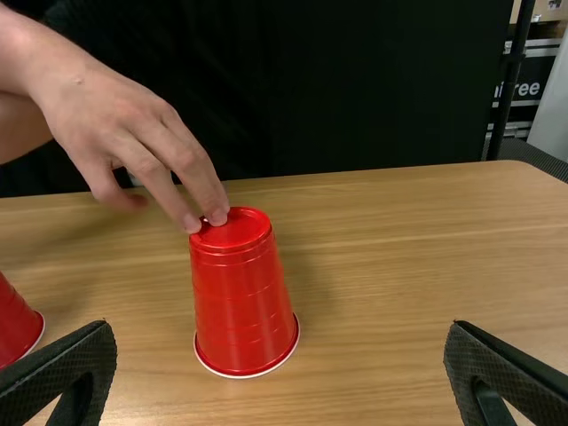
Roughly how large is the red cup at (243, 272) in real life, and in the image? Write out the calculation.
Real size ≈ 13.7 cm
Opposite edges: (240, 207), (248, 377)
Size in pixels = √((248 - 240)² + (377 - 207)²) = 170 px
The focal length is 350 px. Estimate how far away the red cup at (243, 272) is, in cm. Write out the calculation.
Depth = focal length × real size / size in pixels = 350 × 13.7 / 170 = 28.2 cm
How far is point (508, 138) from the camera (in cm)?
218.6
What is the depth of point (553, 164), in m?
1.778
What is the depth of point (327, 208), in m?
0.521
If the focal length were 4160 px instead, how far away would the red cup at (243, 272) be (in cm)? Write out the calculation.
Depth = focal length × real size / size in pixels = 4160 × 13.7 / 170 = 335.2 cm
